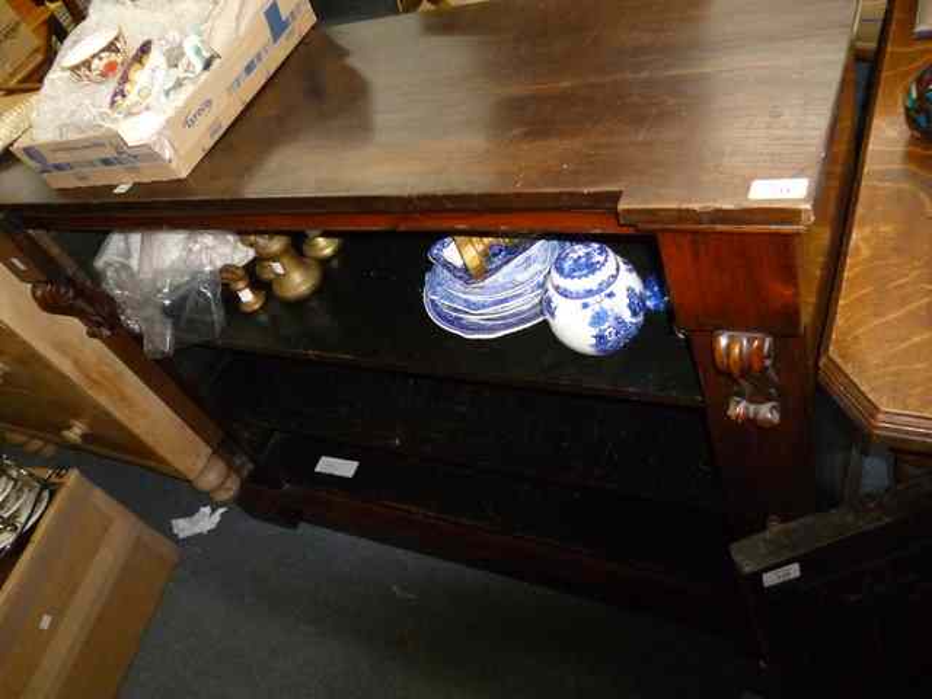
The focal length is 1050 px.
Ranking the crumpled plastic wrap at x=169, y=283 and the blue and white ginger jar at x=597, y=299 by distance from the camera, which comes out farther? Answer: crumpled plastic wrap
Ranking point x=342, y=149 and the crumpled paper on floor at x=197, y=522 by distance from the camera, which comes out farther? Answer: crumpled paper on floor at x=197, y=522
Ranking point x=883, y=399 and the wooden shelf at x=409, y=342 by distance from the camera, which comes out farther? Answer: wooden shelf at x=409, y=342
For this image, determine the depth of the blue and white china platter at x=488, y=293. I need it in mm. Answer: 1687
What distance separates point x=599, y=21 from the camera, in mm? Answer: 1568
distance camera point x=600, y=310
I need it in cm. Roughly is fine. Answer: 155
